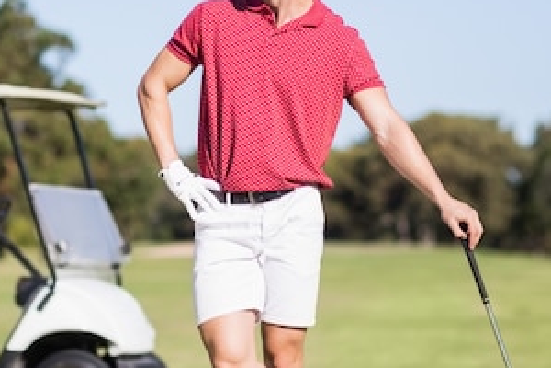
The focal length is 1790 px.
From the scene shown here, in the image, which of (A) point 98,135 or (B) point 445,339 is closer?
(B) point 445,339

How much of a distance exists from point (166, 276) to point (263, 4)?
138ft

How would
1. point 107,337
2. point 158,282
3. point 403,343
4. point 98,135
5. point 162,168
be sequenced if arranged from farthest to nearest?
point 98,135 > point 158,282 > point 403,343 > point 107,337 > point 162,168

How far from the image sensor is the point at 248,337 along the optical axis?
598cm

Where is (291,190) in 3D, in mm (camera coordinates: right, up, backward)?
(52, -22, -6027)

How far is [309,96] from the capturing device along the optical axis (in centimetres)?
608

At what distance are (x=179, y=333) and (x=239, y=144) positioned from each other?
17025mm

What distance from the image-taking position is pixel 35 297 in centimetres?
1089

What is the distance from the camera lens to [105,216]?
38.4 feet

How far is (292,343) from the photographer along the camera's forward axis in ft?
20.2

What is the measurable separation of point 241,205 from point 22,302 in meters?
5.49

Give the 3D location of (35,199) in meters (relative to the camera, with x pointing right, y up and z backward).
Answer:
(-1.48, -0.10, -11.02)

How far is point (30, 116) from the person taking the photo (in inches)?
2986

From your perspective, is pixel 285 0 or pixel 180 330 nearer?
pixel 285 0

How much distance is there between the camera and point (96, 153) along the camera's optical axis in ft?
251

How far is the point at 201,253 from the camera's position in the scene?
600cm

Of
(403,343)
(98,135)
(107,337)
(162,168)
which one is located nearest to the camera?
(162,168)

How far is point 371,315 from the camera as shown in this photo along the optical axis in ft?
92.6

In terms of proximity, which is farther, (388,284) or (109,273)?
(388,284)

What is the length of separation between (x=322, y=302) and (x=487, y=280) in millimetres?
15517

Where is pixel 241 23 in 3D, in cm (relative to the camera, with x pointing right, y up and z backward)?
(-12, 55, -612)

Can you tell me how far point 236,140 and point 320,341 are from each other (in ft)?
51.8

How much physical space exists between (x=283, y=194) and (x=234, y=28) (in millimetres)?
594
